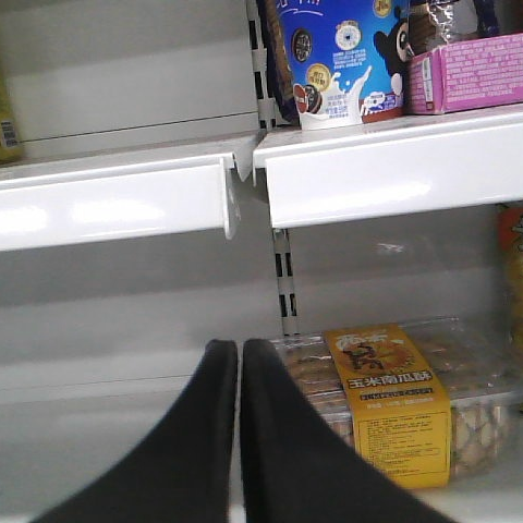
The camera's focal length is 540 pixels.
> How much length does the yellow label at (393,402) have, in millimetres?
147 millimetres.
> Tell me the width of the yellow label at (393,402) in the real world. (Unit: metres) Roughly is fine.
About 0.07 metres across.
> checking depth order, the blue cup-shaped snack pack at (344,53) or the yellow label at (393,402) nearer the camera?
The blue cup-shaped snack pack sits closer.
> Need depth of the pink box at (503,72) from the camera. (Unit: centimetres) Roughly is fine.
I'd estimate 28 centimetres.
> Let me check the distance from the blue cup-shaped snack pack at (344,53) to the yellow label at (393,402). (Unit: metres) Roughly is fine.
The distance is about 0.25 metres.
